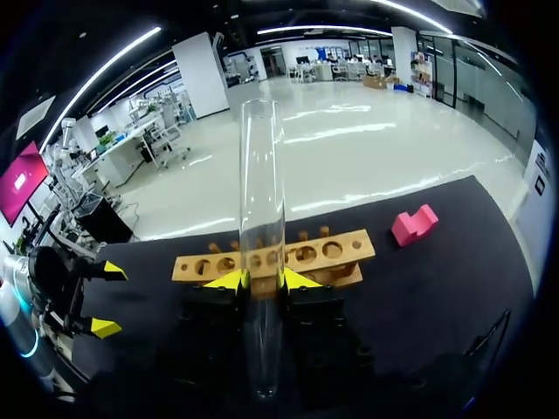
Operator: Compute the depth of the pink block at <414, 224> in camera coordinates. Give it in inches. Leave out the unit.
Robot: 8.7
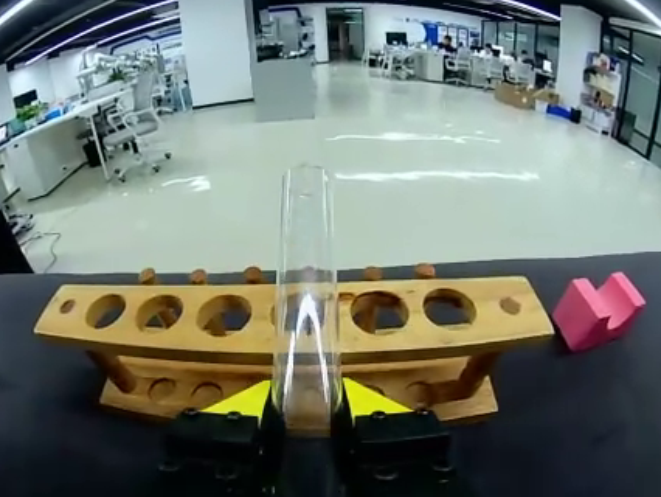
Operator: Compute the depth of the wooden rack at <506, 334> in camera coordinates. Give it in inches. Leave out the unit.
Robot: 4.4
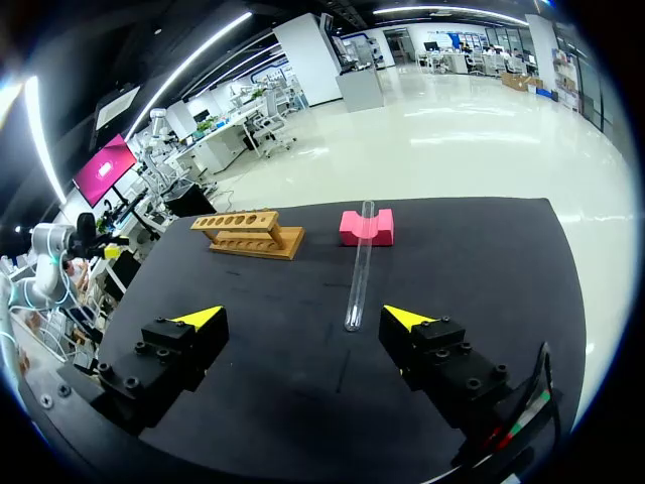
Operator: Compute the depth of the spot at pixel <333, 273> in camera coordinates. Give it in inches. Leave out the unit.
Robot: 12.5
